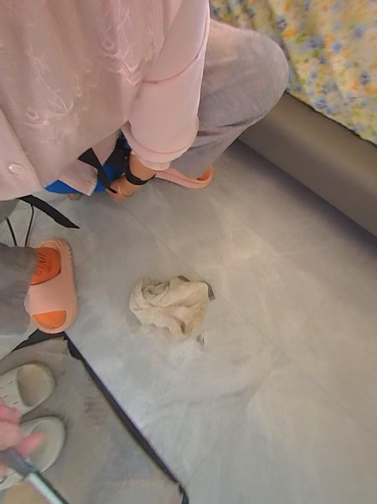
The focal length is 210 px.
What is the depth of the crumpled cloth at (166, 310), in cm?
57.7
